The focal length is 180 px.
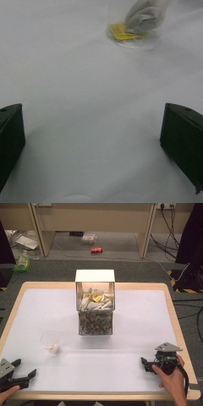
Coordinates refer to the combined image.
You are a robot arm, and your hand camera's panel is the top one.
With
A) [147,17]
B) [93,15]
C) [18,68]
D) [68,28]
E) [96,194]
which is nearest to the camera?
[96,194]

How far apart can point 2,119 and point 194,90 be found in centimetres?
12.6

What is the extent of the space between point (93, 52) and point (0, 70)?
0.076 metres

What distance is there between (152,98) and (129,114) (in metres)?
0.022

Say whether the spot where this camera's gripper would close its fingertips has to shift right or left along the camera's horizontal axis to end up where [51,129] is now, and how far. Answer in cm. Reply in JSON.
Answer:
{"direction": "left", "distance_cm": 2.5}

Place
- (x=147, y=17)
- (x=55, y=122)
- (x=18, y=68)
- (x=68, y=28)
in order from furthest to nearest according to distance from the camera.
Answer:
(x=68, y=28) → (x=147, y=17) → (x=18, y=68) → (x=55, y=122)

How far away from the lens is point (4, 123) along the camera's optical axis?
0.069m

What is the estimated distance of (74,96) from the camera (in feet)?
0.402

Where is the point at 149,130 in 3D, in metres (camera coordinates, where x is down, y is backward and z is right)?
(0.017, -0.113, 0.028)

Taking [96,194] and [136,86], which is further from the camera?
[136,86]

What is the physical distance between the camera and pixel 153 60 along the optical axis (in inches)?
6.14

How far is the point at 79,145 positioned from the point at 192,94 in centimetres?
8.7

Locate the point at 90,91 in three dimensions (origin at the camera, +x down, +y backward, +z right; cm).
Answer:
(-0.7, -12.7, -0.8)

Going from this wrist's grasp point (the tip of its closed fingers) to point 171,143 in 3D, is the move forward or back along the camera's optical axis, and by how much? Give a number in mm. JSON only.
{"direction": "back", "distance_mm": 23}

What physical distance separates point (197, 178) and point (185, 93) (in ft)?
0.240

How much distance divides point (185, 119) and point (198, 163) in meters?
0.017

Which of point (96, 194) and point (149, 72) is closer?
point (96, 194)

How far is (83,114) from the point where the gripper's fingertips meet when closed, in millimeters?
8

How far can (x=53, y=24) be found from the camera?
0.588ft

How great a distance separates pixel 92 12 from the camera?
7.97 inches

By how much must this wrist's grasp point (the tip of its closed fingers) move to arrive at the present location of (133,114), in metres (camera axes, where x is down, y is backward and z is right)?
(0.002, -0.006, 0.024)

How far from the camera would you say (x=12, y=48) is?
14.9cm

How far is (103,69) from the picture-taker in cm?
14.3

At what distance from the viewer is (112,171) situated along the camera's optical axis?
96 millimetres

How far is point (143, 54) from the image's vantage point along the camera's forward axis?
6.28 inches

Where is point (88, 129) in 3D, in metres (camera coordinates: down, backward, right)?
(0.016, -0.109, -0.008)
